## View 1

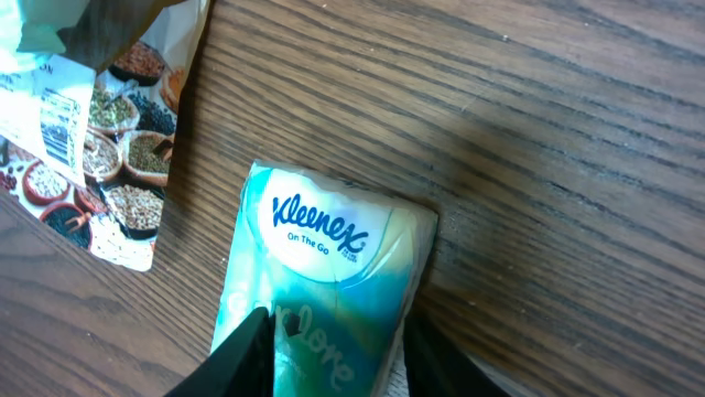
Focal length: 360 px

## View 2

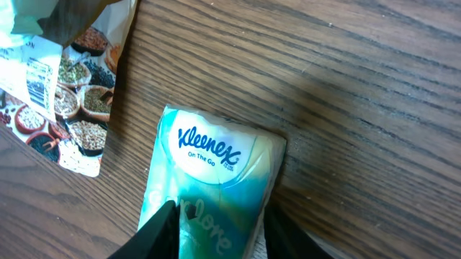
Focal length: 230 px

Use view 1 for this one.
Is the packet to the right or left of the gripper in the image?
Left.
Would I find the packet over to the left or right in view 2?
Left.
